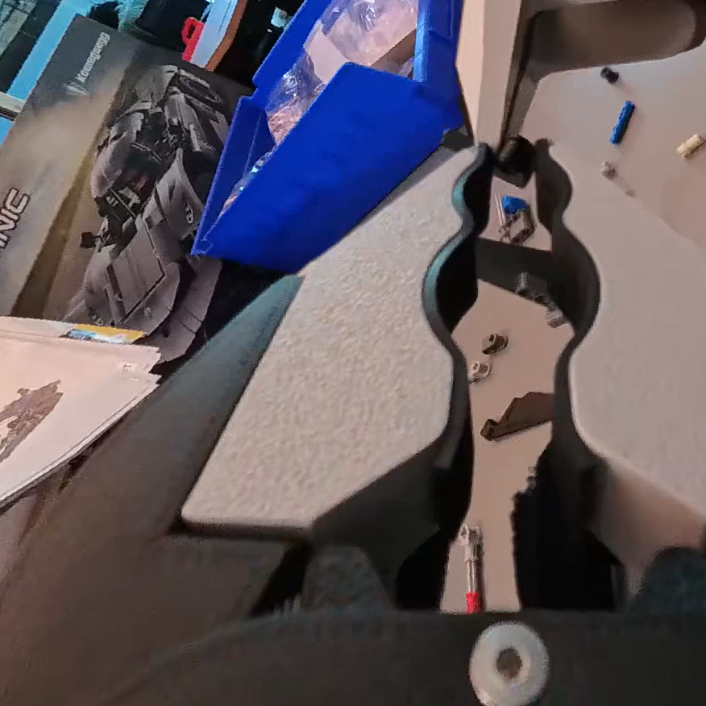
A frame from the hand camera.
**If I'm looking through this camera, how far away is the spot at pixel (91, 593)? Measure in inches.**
2.8 in.

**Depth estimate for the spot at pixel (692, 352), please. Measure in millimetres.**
75 mm.

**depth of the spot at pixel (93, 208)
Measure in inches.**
24.9 in.

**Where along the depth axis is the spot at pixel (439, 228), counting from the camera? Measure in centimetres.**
10.2 cm.

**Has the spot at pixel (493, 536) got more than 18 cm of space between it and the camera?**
Yes.

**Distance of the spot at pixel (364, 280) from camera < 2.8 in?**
No.

